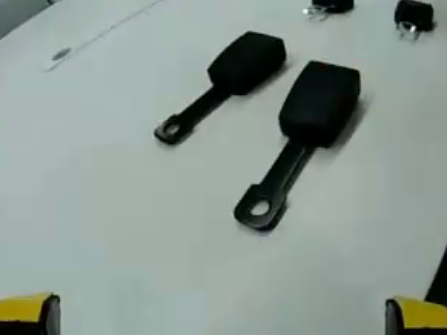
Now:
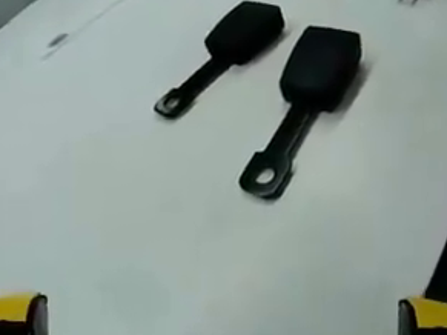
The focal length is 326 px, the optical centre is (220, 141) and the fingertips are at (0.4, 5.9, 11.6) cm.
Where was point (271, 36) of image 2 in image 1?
[272, 68]
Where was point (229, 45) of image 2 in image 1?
[231, 75]
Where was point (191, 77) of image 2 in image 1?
[192, 105]
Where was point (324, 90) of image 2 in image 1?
[321, 126]
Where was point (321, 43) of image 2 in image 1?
[322, 79]
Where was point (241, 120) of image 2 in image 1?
[239, 151]
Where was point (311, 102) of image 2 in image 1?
[308, 137]
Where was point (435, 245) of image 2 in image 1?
[427, 272]
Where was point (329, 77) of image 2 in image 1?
[327, 113]
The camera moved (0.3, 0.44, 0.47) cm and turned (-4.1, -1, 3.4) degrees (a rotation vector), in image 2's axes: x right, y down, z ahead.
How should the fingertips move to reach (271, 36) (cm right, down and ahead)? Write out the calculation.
In image 1: (272, 68)
Lens distortion: small
Without the rotation = (272, 68) rotated by (4.1, 1, -3.4) degrees = (274, 40)
Disparity in y = 40 - 36 = 4 px, too small to triangulate
Estimated depth ~ 30.1 cm
Right of the camera ~ 4.9 cm
Down from the camera ~ -10.2 cm
Offset = (right, down, depth) - fingertips = (4.9, -10.2, 30.1) - (0.4, 5.9, 11.6) = (4.5, -16.1, 18.5) cm
Between the fingers? no
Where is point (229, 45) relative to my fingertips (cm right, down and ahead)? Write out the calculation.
In image 1: (231, 75)
Lens distortion: small
Without the rotation = (231, 75) rotated by (4.1, 1, -3.4) degrees = (232, 50)
Disparity in y = 50 - 45 = 5 px, too small to triangulate
Estimated depth ~ 28.4 cm
Right of the camera ~ 0.8 cm
Down from the camera ~ -8.7 cm
Offset = (right, down, depth) - fingertips = (0.8, -8.7, 28.4) - (0.4, 5.9, 11.6) = (0.4, -14.6, 16.8) cm
Between the fingers? no
